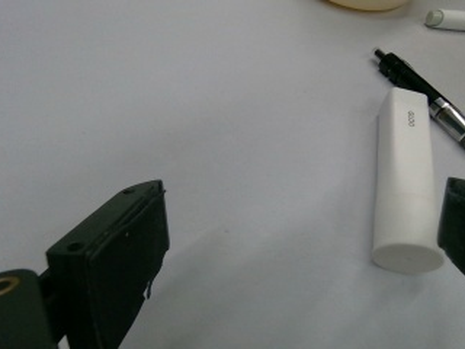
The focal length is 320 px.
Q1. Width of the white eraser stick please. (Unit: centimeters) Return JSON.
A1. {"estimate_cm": 2}

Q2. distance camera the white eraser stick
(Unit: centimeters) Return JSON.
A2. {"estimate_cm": 12}

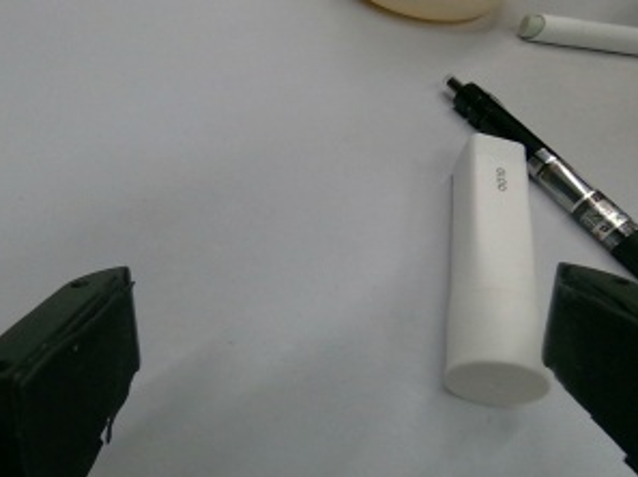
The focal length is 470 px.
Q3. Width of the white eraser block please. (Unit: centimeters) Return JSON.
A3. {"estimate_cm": 2}

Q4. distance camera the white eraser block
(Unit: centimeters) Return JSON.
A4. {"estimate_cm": 12}

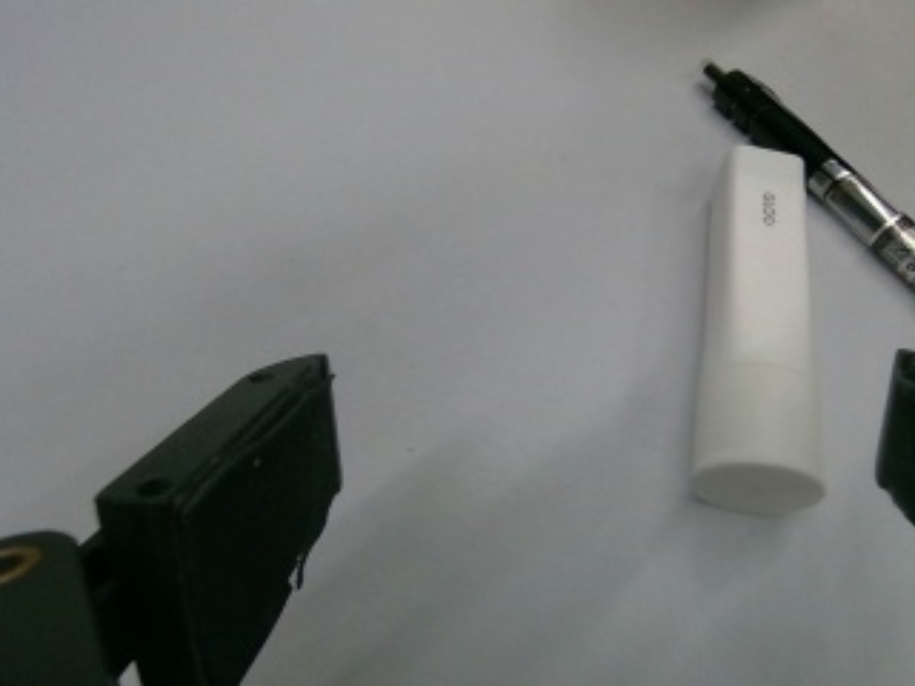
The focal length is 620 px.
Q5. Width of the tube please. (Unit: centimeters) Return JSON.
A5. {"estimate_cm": 2}

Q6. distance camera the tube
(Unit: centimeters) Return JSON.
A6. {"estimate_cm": 12}

